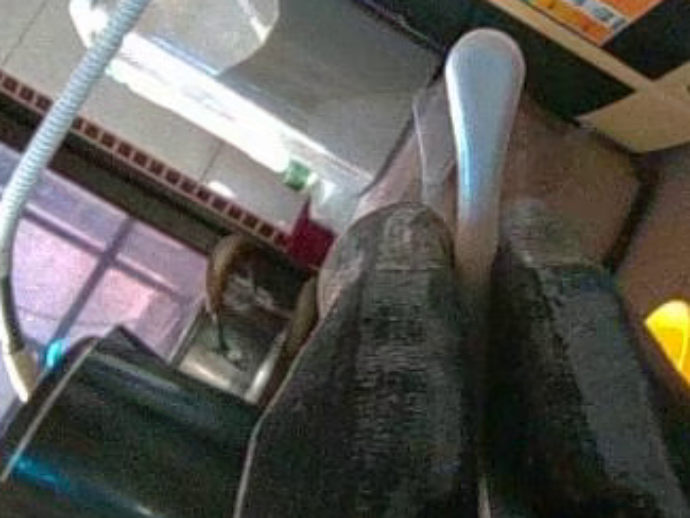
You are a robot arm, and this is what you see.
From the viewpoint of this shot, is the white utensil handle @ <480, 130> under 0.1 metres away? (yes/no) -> Yes.
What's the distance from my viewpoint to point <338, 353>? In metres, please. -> 0.067 metres.
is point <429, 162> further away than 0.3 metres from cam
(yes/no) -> Yes.
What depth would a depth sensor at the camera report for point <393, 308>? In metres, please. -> 0.070 metres.
